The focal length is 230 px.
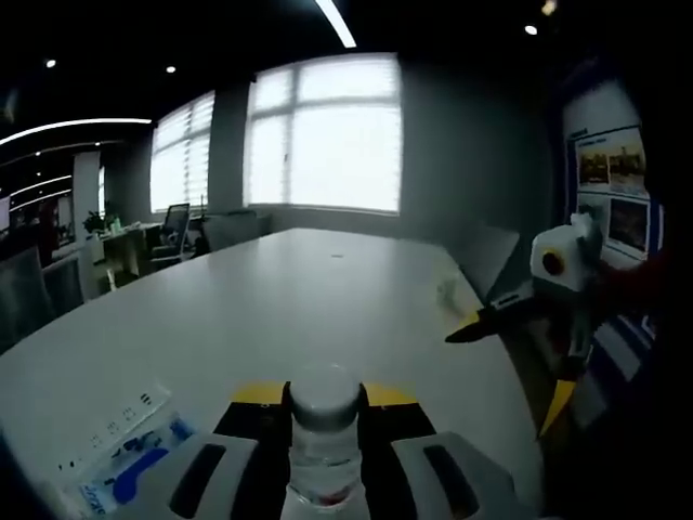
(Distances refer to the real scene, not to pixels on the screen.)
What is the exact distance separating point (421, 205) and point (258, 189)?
182.7cm

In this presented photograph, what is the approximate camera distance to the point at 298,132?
6.837 feet

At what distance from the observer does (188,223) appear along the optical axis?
6.813 ft

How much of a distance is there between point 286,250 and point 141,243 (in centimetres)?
282.8

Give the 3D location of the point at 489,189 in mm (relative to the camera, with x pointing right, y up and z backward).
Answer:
(1302, 726, -1535)

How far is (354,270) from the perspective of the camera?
839 mm

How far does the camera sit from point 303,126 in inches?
80.22

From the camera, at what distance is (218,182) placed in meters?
2.569

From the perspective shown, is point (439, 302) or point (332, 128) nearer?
point (439, 302)

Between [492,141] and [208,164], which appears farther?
[208,164]

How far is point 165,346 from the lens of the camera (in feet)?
1.194

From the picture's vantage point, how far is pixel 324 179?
2165mm

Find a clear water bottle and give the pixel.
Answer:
(324, 444)

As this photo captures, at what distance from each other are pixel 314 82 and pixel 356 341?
8.437ft

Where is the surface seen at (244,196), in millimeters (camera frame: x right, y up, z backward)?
(-1109, 930, -2482)

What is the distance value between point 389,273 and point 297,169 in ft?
6.243

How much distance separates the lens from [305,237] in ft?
4.451

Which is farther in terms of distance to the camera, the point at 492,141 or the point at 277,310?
the point at 492,141
